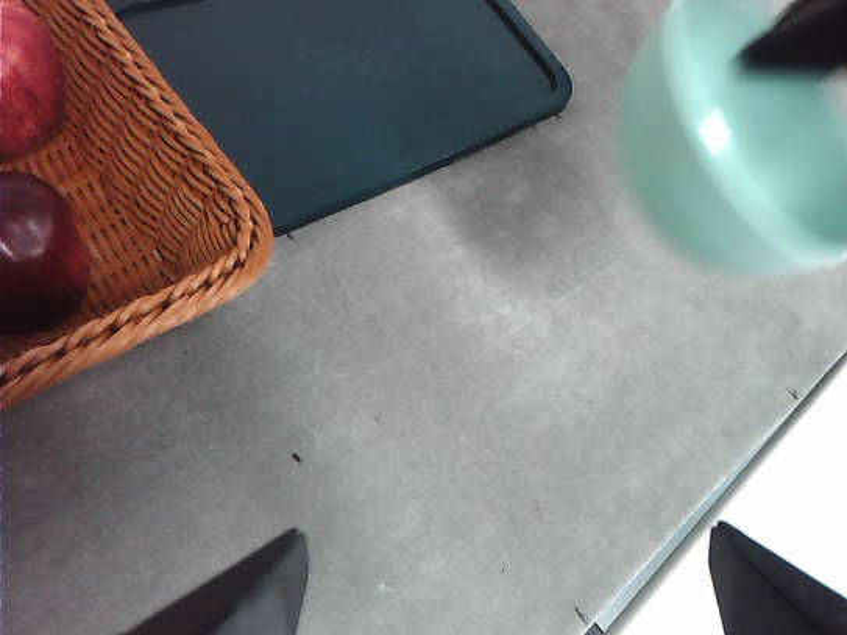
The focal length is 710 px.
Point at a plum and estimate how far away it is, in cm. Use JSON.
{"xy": [39, 250], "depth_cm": 27.1}
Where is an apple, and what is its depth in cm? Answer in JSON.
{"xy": [24, 78], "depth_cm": 28.5}
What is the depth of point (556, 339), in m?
0.419
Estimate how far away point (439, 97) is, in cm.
45.5
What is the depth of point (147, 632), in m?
0.087
